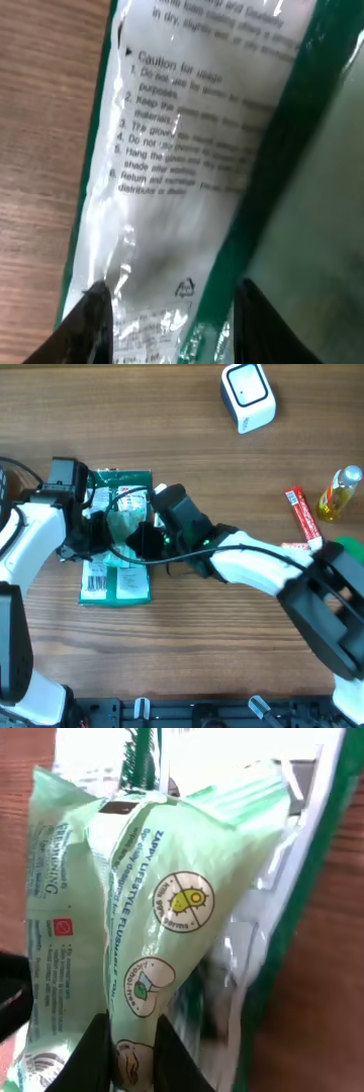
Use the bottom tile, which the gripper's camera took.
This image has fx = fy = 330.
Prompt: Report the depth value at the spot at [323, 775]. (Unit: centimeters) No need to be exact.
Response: approx. 8 cm

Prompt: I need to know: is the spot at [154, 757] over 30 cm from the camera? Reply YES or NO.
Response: NO

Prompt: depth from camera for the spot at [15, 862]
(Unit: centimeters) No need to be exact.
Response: approx. 20 cm

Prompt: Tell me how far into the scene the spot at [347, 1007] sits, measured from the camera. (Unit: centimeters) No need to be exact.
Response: approx. 10 cm

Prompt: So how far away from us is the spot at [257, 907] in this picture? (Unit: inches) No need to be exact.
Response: approx. 4 in

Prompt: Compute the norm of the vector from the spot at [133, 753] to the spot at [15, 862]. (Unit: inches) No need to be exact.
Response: approx. 5 in

